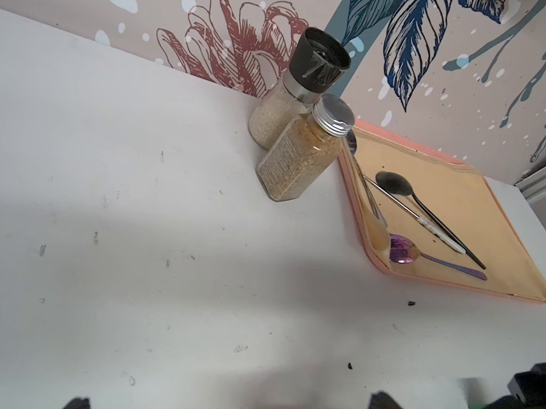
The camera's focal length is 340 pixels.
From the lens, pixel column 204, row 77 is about 49.2 cm away.
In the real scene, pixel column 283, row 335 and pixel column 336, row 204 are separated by 20.0 cm, point to point.
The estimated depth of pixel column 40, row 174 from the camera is 26.5 cm.
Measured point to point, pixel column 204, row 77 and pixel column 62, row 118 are 23.3 cm apart.
